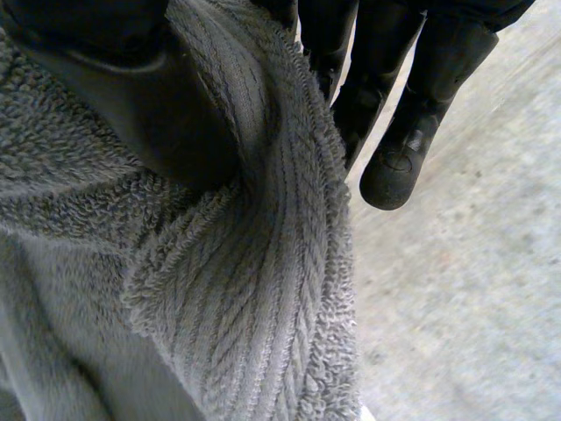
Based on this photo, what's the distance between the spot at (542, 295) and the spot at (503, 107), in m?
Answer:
0.313 metres
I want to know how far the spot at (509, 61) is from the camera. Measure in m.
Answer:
0.589 metres
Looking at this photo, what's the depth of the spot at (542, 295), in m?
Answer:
0.530 metres
